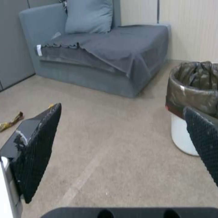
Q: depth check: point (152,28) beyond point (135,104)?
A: yep
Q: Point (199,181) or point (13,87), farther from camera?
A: That would be point (13,87).
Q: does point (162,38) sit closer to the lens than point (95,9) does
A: yep
